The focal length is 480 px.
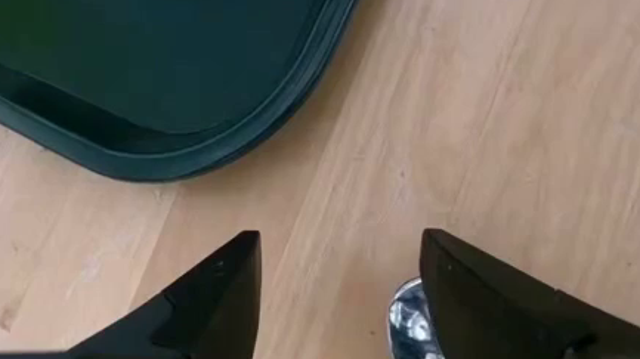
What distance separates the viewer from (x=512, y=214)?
0.493ft

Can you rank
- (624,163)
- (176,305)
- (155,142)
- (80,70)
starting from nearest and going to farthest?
(176,305)
(624,163)
(155,142)
(80,70)

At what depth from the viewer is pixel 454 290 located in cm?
8.8

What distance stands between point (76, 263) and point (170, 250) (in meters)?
0.043

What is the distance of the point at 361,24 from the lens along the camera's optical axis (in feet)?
0.572

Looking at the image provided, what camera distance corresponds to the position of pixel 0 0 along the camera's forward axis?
0.718 feet

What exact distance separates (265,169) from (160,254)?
0.169 ft

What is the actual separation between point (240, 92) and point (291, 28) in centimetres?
3.1

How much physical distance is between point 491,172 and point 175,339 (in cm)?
12.1

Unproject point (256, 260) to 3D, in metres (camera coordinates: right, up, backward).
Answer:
(-0.013, -0.016, -0.095)

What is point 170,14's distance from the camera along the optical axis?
0.635 feet

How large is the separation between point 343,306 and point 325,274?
1.2 cm

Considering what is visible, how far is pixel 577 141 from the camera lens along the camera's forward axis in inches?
5.89

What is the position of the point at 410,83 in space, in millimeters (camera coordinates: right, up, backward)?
(31, 33, -166)

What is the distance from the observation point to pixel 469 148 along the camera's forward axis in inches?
6.19

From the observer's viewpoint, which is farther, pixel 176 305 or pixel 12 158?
pixel 12 158

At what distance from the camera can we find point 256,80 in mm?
178

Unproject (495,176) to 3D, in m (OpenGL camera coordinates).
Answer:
(0.055, 0.001, -0.154)

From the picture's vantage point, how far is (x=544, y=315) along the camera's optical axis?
6.8cm

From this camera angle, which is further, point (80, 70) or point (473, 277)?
point (80, 70)

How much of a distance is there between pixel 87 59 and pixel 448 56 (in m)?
0.148

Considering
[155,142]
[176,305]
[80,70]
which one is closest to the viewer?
[176,305]
